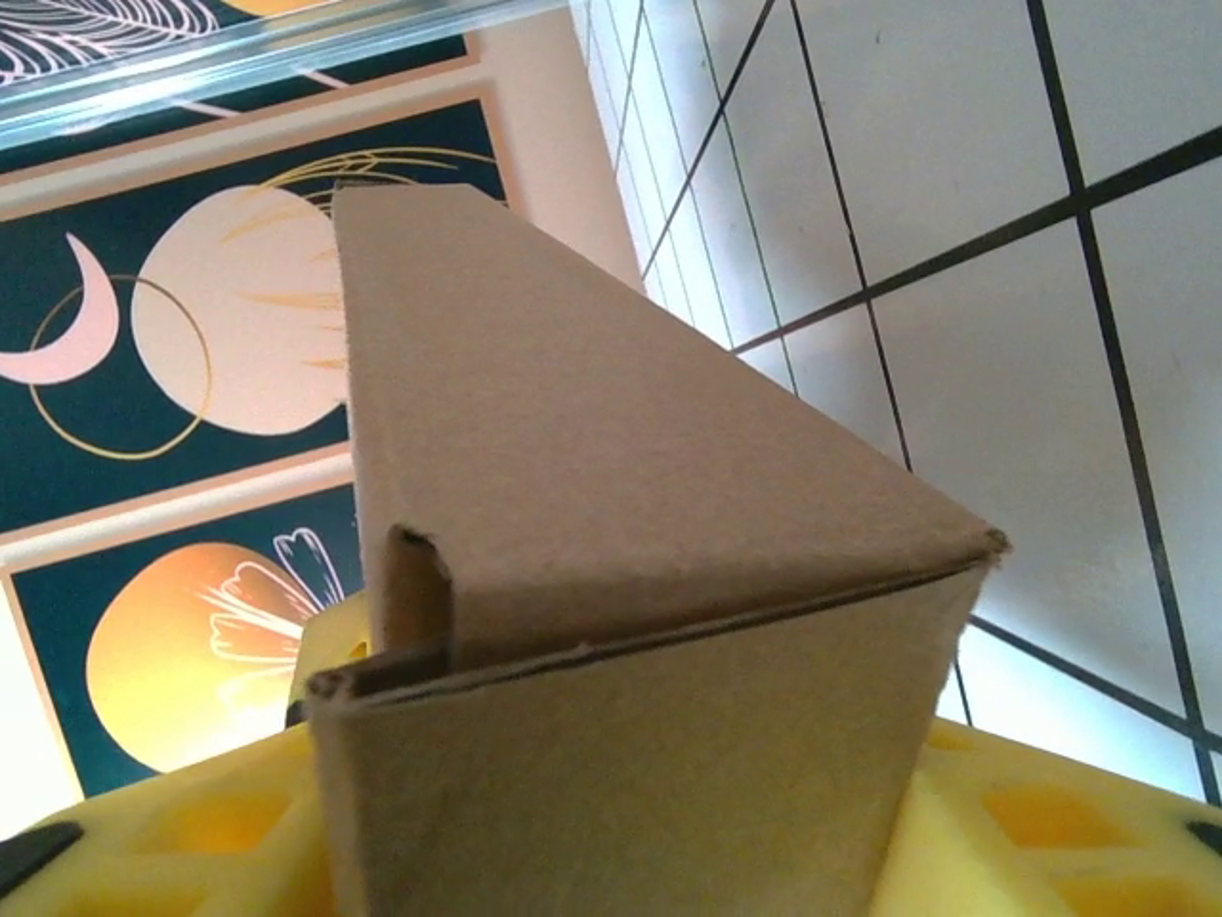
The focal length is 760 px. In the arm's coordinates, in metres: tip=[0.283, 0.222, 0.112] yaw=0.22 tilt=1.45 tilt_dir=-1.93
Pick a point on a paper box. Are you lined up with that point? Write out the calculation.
Paper box: pixel (631, 612)
Going straight down, the gripper lands: right of the picture
Error right in the picture ≈ -0.018 m
Error up in the picture ≈ 0.044 m
Picture right, in the arm's axes = (cos(yaw), sin(yaw)) = (cos(0.22), sin(0.22)) = (0.976, 0.218)
Picture up, in the arm's axes = (-sin(yaw), cos(yaw)) = (-0.218, 0.976)
Move = error right * picture right + error up * picture up = -0.018 * (0.976, 0.218) + 0.044 * (-0.218, 0.976) = (-0.027, 0.039) m
New position = tip + move = (0.283, 0.222) + (-0.027, 0.039) = (0.256, 0.261) m
Length of the move = sqrt((-0.027)^2 + 0.039^2) = 0.047 m
Lined up (within 0.02 m)? 0.047 >= 0.02, so no
